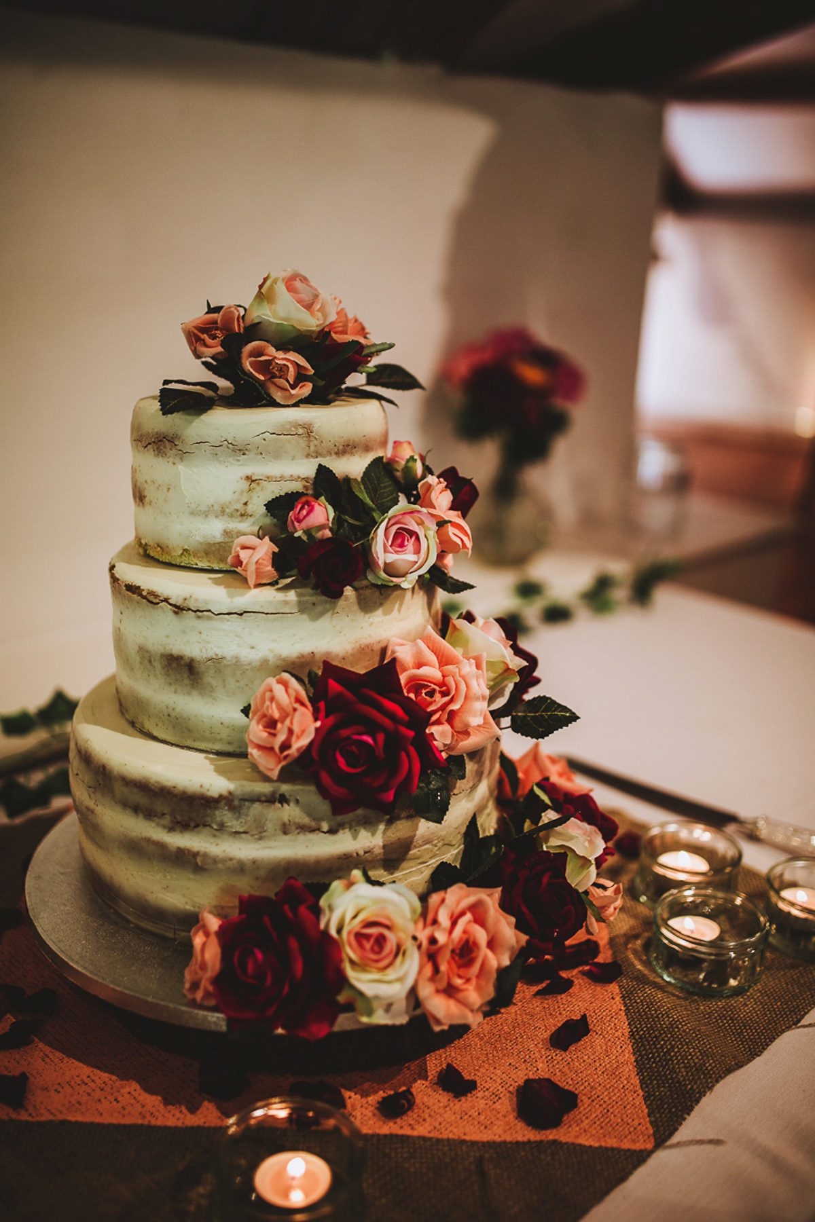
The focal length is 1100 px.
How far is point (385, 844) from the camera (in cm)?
61.5
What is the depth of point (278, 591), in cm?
60.8
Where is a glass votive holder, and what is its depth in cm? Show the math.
Position in the image: (709, 941)
Edges: (654, 925), (763, 956)
Size in the image = √((763 - 654)² + (956 - 925)²) = 113 px
True size ≈ 7.2 cm
Depth = focal length × true size / size in the image = 1100 × 7.2 / 113 = 70.1 cm
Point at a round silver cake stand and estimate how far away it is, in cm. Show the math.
Position in the image: (109, 941)
Edges: (28, 875), (356, 1029)
Size in the image = √((356 - 28)² + (1029 - 875)²) = 362 px
True size ≈ 21.0 cm
Depth = focal length × true size / size in the image = 1100 × 21.0 / 362 = 63.8 cm
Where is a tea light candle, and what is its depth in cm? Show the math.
Position in the image: (292, 1179)
Edges: (255, 1182), (330, 1176)
Size in the image = √((330 - 255)² + (1182 - 1176)²) = 75 px
True size ≈ 3.6 cm
Depth = focal length × true size / size in the image = 1100 × 3.6 / 75 = 52.8 cm
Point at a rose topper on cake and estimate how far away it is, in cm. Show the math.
Position in the image: (284, 351)
Edges: (164, 383), (391, 346)
Size in the image = √((391 - 164)² + (383 - 346)²) = 230 px
True size ≈ 13.2 cm
Depth = focal length × true size / size in the image = 1100 × 13.2 / 230 = 63.1 cm
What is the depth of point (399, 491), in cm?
65.4
